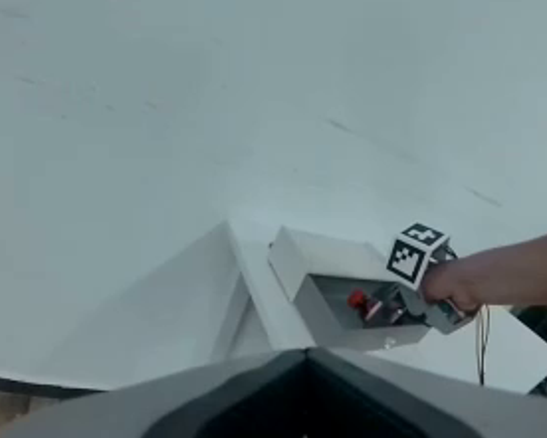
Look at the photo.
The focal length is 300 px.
1. Find the distance between the point at (522, 171) and the camera.
102 cm.
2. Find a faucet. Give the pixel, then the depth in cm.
I can't find the faucet in this picture.
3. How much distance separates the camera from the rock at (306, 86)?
I can't spot any rock.
